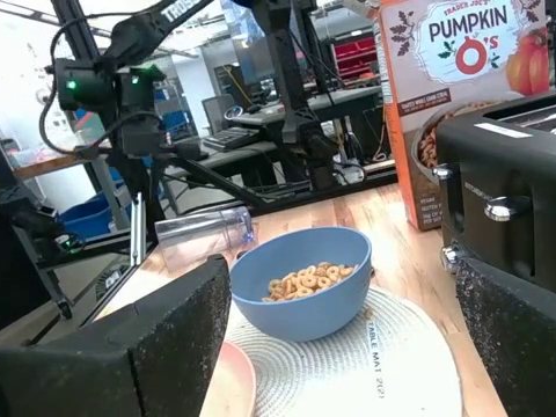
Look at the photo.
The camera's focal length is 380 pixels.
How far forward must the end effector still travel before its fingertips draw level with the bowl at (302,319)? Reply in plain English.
Along the gripper's pointing direction, the bowl at (302,319) lies ahead of the fingertips by 17.0 cm.

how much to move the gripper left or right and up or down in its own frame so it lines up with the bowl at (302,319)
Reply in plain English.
The in-plane displacement from the gripper axis to the bowl at (302,319) amounts to 1.6 cm to the left and 14.3 cm down.

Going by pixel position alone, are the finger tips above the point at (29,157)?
No.

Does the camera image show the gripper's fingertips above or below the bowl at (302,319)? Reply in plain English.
The gripper's fingertips appear above the bowl at (302,319) in the camera image.

